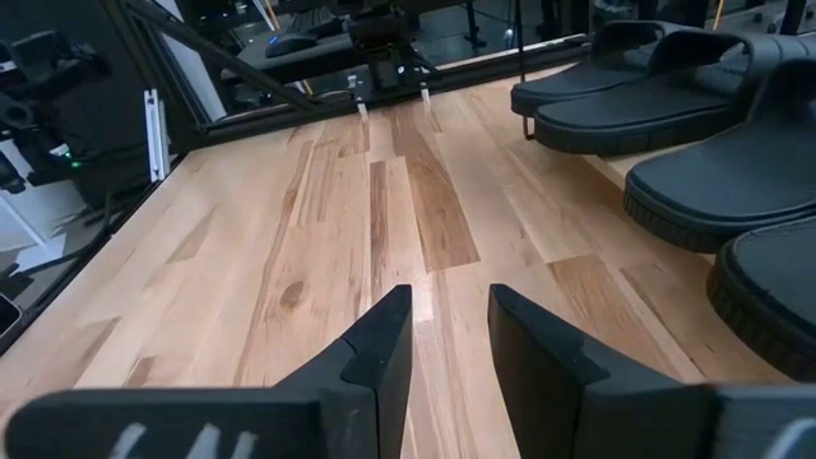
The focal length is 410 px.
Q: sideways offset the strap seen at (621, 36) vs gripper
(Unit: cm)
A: right 20.7
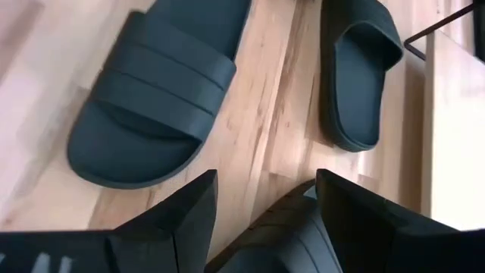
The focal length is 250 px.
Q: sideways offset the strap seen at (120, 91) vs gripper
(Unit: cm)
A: left 9.6
